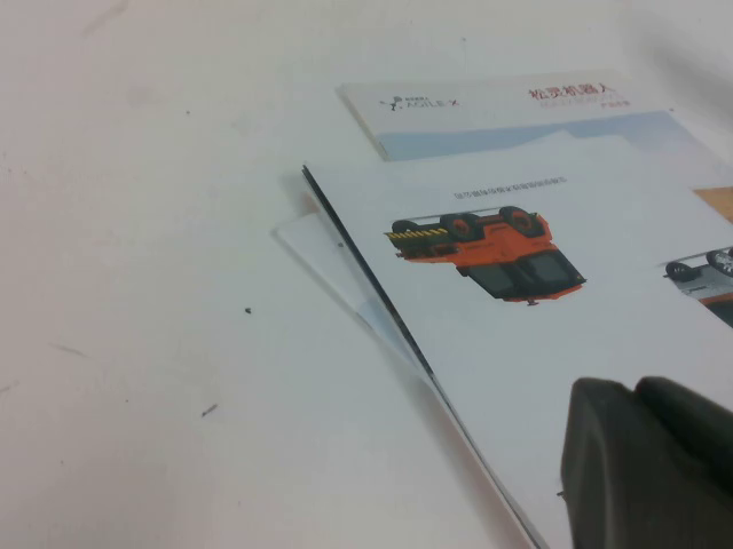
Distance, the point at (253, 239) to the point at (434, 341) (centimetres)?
9cm
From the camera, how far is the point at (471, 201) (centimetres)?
35cm
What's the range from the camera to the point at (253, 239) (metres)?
0.31m
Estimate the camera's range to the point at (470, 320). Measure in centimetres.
29cm
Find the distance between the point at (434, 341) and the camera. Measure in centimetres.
28cm
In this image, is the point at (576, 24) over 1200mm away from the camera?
No
